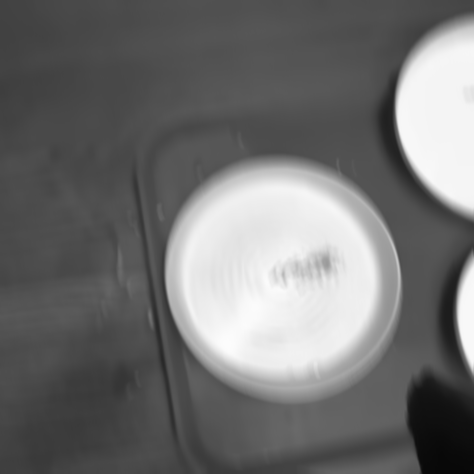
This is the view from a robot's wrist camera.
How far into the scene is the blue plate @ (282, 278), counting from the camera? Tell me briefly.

Maybe 354mm.

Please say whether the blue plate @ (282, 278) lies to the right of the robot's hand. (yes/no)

yes

